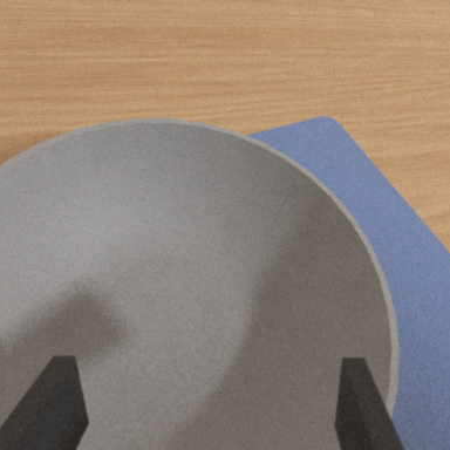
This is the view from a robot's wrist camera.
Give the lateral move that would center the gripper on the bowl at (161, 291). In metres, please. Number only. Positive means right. -0.032
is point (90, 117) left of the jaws yes
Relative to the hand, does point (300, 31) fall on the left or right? right
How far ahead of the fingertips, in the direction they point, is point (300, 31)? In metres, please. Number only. 0.310
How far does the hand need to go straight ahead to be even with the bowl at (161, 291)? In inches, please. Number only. 3.1
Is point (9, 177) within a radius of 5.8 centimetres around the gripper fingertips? no
